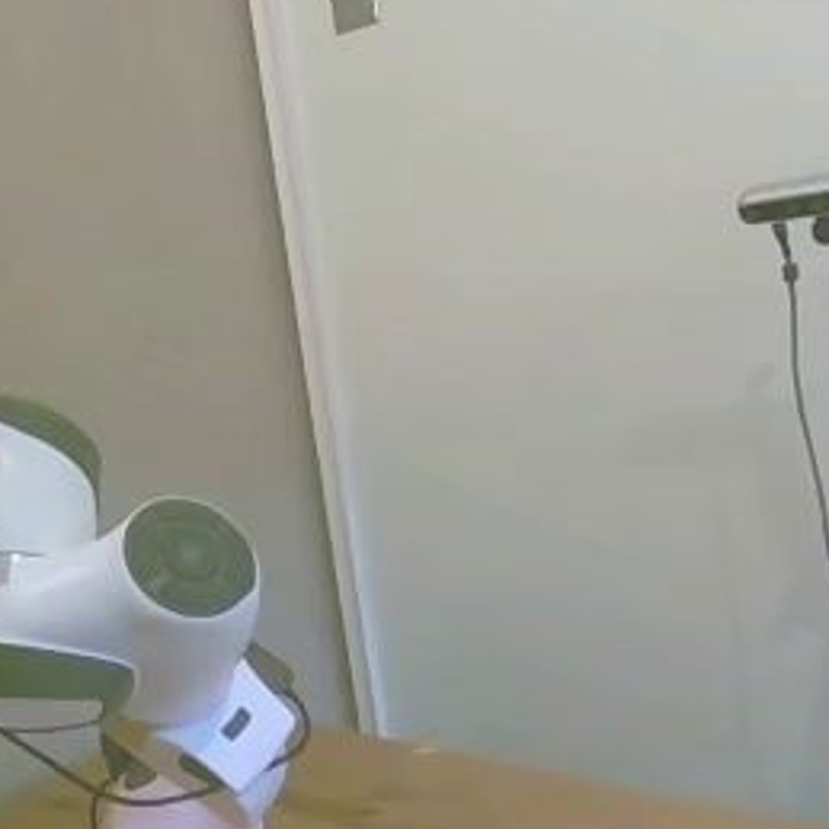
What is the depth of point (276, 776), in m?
0.793
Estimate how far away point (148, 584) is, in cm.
62.2
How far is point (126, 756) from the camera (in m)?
0.862
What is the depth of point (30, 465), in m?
0.673
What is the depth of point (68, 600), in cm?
62.7
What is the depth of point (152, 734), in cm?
73.2
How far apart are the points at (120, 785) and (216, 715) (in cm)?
19.7
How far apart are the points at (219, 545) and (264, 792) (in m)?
0.204
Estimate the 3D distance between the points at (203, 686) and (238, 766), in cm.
8.3
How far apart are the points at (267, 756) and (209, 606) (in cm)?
16.3
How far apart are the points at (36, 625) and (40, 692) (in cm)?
3.5
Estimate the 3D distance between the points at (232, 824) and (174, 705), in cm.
14.1
